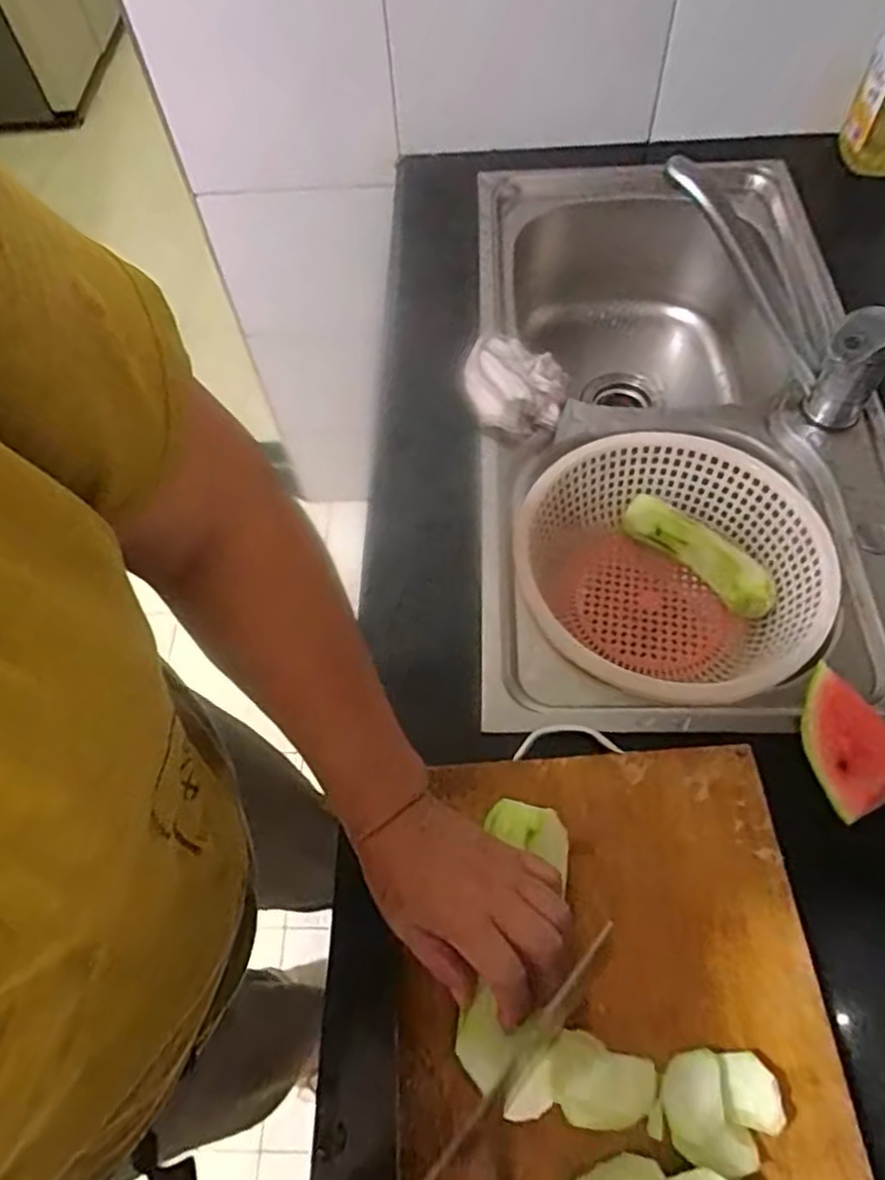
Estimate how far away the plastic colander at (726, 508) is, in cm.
64.3
